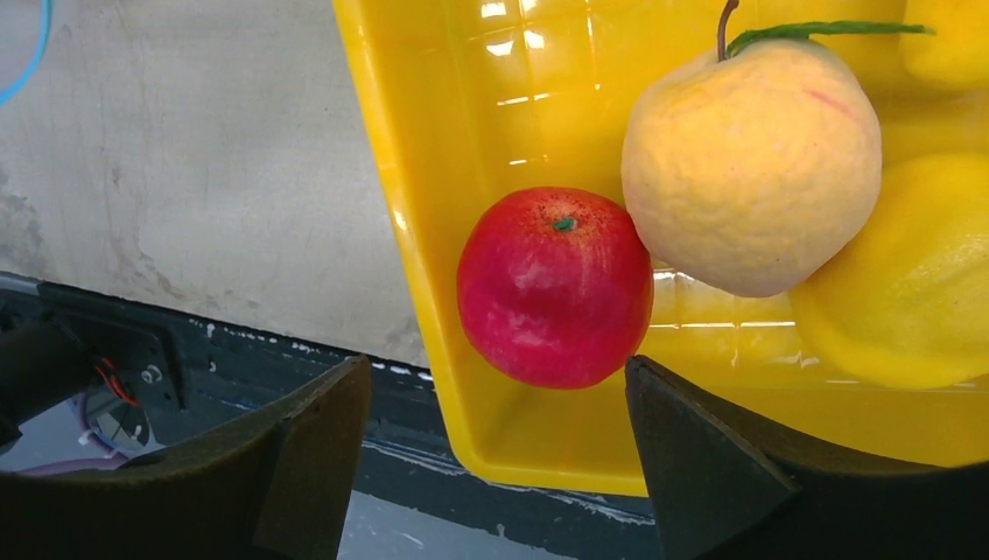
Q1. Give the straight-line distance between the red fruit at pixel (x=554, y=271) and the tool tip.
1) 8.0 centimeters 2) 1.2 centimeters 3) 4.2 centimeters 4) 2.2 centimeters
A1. 3) 4.2 centimeters

